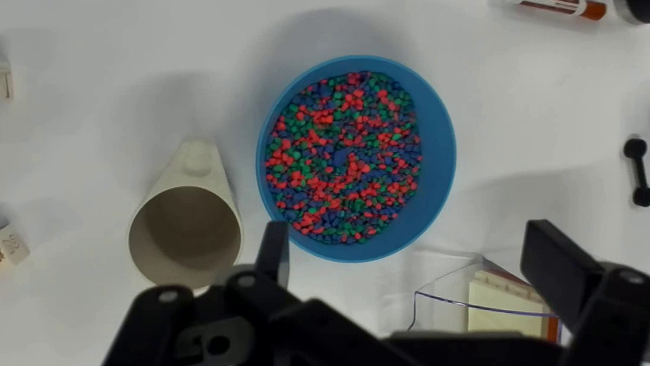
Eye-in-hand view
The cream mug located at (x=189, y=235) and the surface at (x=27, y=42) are 7.9 in apart.
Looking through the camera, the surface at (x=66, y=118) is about 14.2 in away.
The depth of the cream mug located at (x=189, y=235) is 15.8 in.
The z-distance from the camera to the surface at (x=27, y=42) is 13.6 in.
